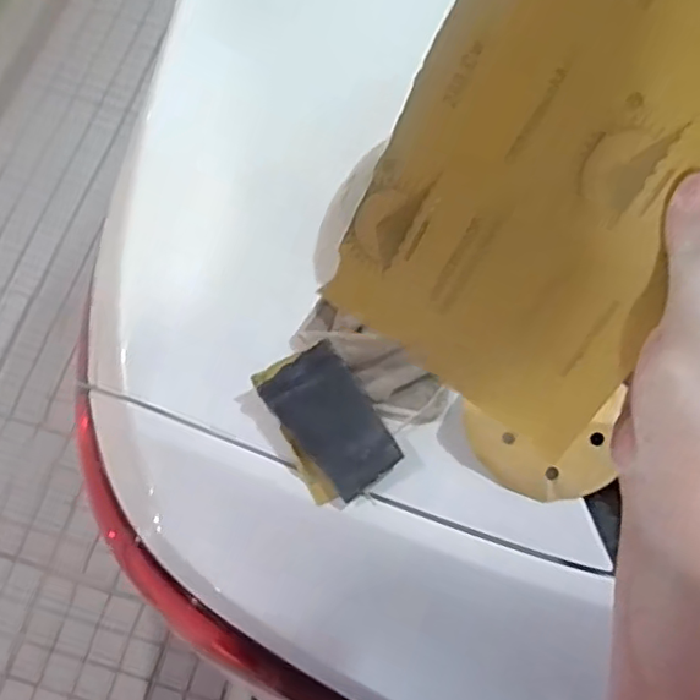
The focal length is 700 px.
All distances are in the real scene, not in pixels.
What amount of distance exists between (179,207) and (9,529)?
1.125 m

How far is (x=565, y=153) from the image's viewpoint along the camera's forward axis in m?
0.300

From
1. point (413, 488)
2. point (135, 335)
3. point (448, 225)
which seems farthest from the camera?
point (135, 335)

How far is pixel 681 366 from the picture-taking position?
271mm

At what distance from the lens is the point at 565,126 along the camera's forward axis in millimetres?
296

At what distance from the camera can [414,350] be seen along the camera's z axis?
13.60 inches

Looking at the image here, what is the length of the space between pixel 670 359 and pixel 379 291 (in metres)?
0.132

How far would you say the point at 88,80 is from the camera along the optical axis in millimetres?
1893

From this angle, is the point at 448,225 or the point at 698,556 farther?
the point at 448,225

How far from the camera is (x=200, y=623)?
0.605m

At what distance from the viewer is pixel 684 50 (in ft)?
0.879

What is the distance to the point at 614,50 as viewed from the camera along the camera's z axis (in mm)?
278

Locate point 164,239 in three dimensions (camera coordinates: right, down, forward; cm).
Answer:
(-15.5, -9.1, 59.8)

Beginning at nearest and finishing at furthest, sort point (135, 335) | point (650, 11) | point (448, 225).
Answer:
point (650, 11) < point (448, 225) < point (135, 335)

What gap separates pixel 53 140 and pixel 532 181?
5.828 ft

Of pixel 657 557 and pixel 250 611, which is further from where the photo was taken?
pixel 250 611

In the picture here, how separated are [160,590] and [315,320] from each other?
0.926 ft

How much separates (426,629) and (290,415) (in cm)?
20.5

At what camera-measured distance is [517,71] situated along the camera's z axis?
0.964 feet

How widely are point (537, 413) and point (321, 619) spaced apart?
0.318 metres

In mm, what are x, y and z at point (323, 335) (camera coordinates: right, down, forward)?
(-21, -10, 553)

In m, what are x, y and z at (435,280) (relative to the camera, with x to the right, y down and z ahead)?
(0.039, -0.031, 0.335)

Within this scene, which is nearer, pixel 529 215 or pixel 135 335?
pixel 529 215
